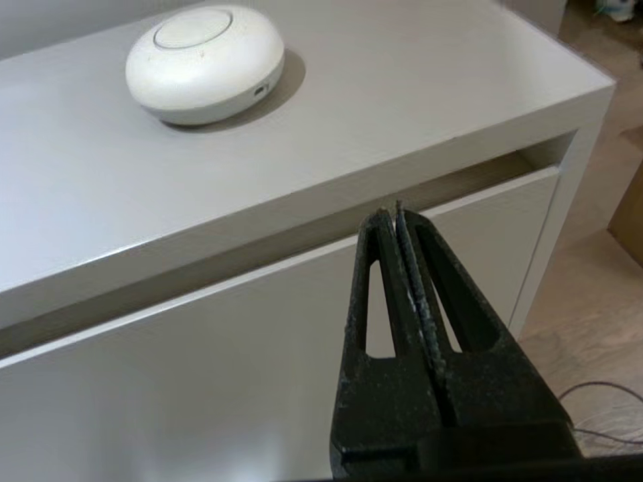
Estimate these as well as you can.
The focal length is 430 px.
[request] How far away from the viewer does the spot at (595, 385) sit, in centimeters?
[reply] 102.7 centimeters.
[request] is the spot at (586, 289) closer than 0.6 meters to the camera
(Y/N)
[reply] N.
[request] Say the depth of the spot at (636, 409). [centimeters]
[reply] 98.5 centimeters.
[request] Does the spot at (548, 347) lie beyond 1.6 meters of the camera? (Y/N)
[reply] N.
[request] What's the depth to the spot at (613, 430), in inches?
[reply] 37.7 inches.
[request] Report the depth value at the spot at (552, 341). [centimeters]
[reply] 110.0 centimeters.
